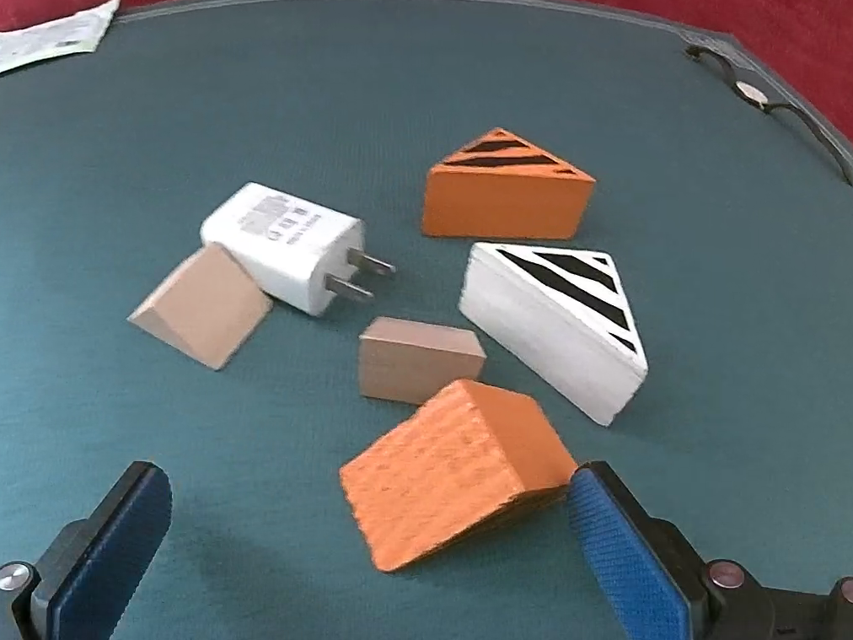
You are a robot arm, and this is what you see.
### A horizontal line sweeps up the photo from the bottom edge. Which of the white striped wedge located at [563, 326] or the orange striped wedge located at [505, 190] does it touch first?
the white striped wedge

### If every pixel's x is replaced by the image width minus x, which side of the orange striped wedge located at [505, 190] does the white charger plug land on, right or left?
right

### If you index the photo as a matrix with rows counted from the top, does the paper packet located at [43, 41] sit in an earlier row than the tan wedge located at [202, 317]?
yes

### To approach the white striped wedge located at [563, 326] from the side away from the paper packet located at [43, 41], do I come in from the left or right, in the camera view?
right

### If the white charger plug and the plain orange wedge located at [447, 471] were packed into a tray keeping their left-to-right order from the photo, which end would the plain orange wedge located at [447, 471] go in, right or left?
right

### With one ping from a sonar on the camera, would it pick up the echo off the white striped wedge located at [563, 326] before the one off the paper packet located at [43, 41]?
yes

